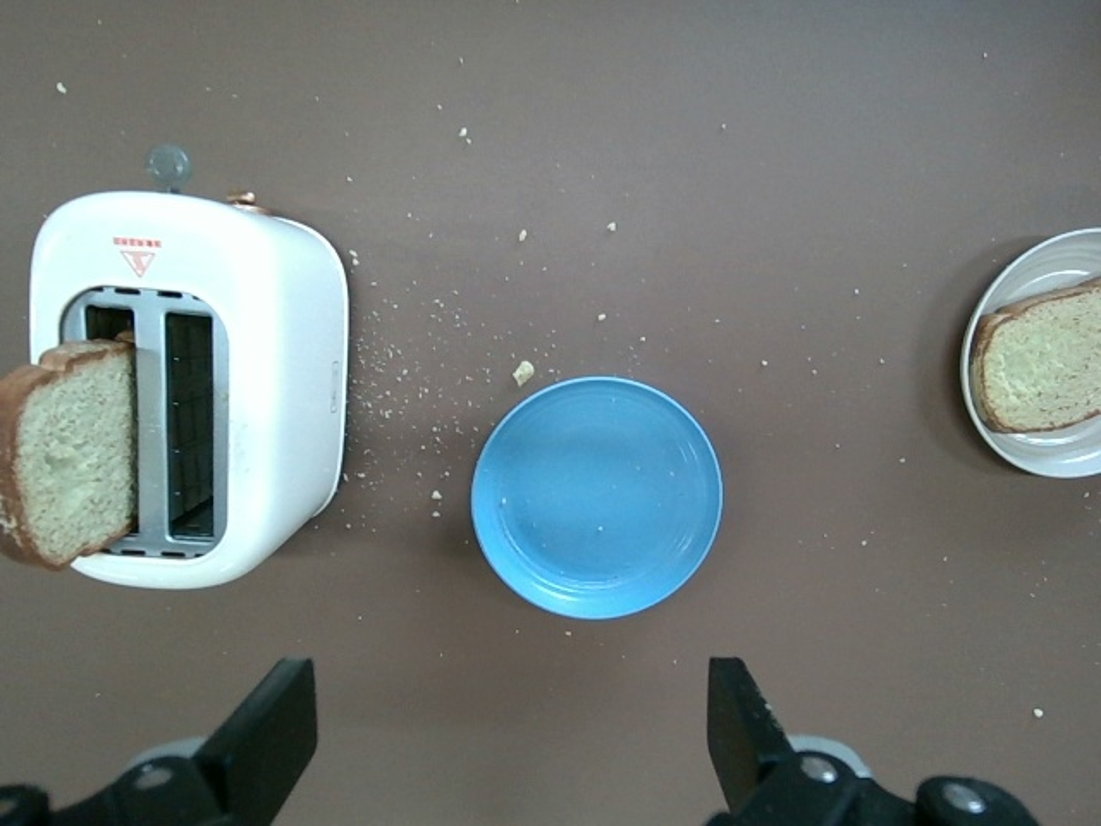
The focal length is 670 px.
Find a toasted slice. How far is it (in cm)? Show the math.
Pixel: (66, 408)
Edge pixels: (67, 343), (67, 563)
Apparent size = 563 - 343 = 220 px
Actual size: about 11.0 cm
Distance = focal length * actual size / apparent size = 670 * 11.0 / 220 = 33.5 cm
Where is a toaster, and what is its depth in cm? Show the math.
Pixel: (227, 293)
Edge pixels: (189, 197), (189, 587)
Apparent size = 587 - 197 = 390 px
Actual size: about 21.5 cm
Distance = focal length * actual size / apparent size = 670 * 21.5 / 390 = 36.9 cm
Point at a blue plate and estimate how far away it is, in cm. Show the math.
Pixel: (597, 480)
Edge pixels: (509, 585), (684, 410)
Apparent size = sqrt((684 - 509)^2 + (585 - 410)^2) = 247 px
Actual size: about 19.7 cm
Distance = focal length * actual size / apparent size = 670 * 19.7 / 247 = 53.4 cm
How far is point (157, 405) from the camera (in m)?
0.364
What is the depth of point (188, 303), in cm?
35.3
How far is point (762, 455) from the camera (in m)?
0.550
